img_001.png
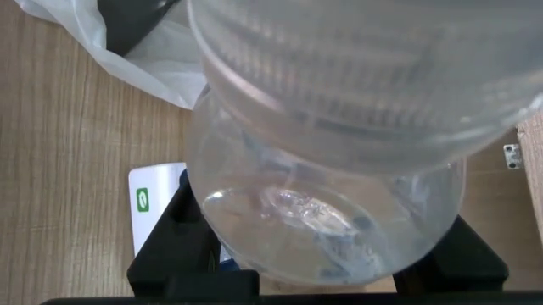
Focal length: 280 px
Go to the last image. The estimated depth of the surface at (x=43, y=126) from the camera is 7.5 inches.
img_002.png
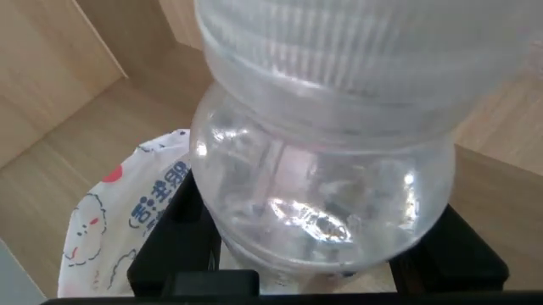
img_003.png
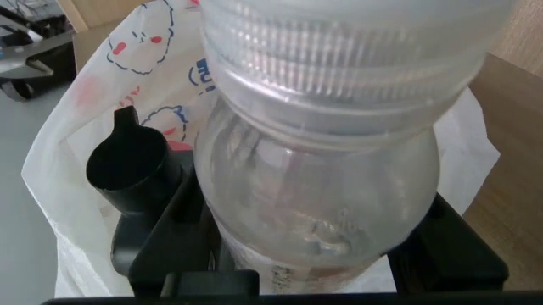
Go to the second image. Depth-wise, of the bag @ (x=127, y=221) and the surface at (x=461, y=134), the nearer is the bag @ (x=127, y=221).
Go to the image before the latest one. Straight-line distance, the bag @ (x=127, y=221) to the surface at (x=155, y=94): 11.7 inches.
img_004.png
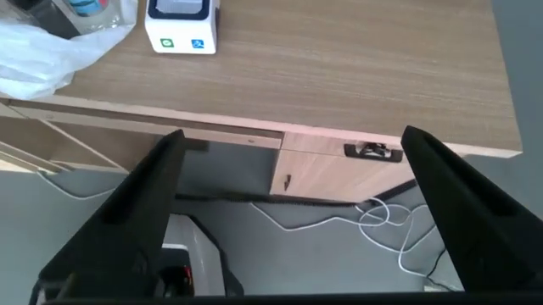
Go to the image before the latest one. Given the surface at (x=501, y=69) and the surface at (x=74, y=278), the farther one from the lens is the surface at (x=501, y=69).
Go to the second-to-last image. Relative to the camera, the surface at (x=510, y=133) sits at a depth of 10.4 inches.
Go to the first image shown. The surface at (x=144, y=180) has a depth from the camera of 8.2 inches.
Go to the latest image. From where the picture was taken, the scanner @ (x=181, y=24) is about 15.4 inches away.
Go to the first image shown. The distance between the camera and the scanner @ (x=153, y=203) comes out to 7.9 inches.
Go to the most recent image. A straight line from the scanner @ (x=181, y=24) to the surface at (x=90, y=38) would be 4.8 inches long.
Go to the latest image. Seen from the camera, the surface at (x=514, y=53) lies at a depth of 57.7 inches.
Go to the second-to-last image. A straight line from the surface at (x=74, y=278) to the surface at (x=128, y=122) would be 4.8 inches long.
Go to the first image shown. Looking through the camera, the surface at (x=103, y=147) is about 8.5 inches away.
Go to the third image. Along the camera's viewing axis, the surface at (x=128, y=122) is 4.4 inches out.
